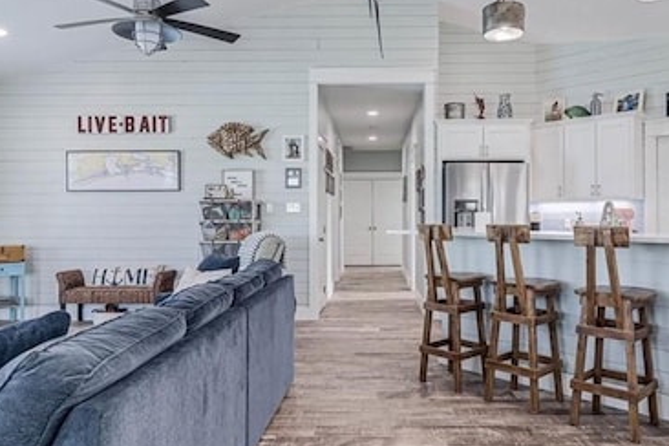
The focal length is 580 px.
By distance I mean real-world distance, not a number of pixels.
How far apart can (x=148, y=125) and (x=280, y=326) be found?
12.6ft

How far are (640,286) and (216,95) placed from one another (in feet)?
15.2

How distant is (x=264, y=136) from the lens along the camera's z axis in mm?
6243

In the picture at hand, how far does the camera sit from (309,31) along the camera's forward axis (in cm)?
622

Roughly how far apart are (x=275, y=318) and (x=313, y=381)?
970 mm

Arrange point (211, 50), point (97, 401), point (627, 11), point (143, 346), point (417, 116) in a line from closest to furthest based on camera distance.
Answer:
point (97, 401), point (143, 346), point (627, 11), point (211, 50), point (417, 116)

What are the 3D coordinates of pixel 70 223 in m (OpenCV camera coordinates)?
(-2.82, 0.01, 6.39)

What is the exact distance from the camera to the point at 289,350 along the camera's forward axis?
354 cm

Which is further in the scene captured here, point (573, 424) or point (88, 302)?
point (88, 302)

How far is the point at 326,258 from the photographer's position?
7397 mm

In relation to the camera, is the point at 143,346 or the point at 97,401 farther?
the point at 143,346

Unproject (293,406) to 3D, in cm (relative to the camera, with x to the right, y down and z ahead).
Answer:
(-23, 107, 337)

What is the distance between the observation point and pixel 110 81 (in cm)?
634

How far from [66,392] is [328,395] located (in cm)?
245

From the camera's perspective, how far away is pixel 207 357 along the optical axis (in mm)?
1948

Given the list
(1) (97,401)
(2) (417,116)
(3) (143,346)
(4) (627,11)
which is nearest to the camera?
(1) (97,401)

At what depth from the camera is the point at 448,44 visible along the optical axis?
6447 millimetres

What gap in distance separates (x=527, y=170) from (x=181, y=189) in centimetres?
365

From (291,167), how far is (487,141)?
6.84ft

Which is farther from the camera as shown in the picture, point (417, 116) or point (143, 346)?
point (417, 116)

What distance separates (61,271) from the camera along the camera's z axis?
6292mm

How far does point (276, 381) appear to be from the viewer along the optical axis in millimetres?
3171

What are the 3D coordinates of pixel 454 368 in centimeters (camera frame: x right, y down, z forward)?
(77, 93, 364)
